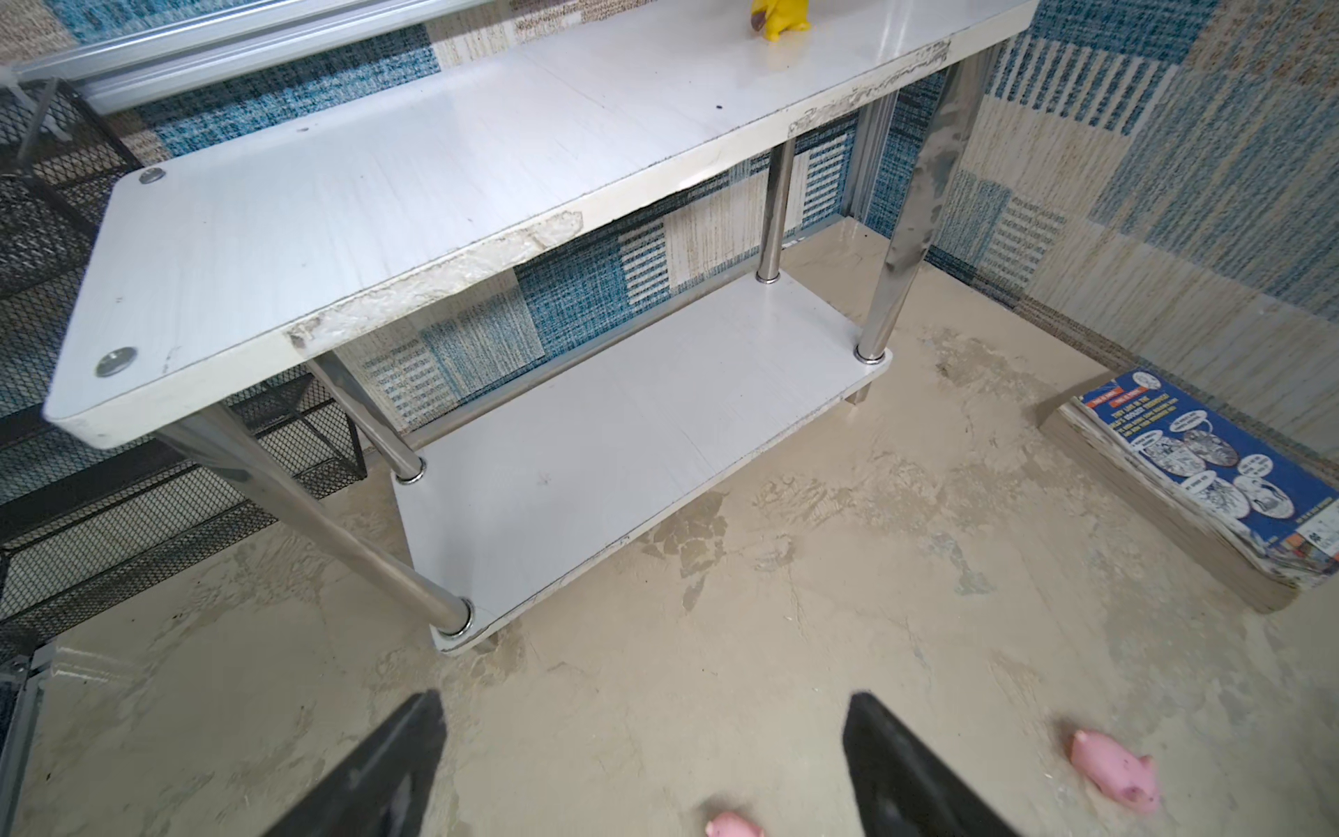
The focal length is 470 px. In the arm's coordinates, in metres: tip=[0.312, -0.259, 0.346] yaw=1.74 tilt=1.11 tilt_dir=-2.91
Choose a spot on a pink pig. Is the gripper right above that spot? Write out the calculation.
Pink pig: pixel (1123, 774)
Where the gripper would land: (690, 749)
Offset right in the image ≈ 0.285 m
Offset up in the image ≈ -0.018 m
Image right, in the arm's axes = (cos(yaw), sin(yaw)) = (cos(1.74), sin(1.74)) = (-0.168, 0.986)
Image up, in the arm's axes = (-sin(yaw), cos(yaw)) = (-0.986, -0.168)
Move = offset right * image right + offset up * image up = 0.285 * (-0.168, 0.986) + (-0.018) * (-0.986, -0.168) = (-0.030, 0.284) m
Goal = tip + move = (0.312, -0.259) + (-0.030, 0.284) = (0.282, 0.025) m
Length of the move = sqrt((-0.030)^2 + 0.284^2) = 0.286 m
Lined up (within 0.02 m)? 0.286 >= 0.02, so no
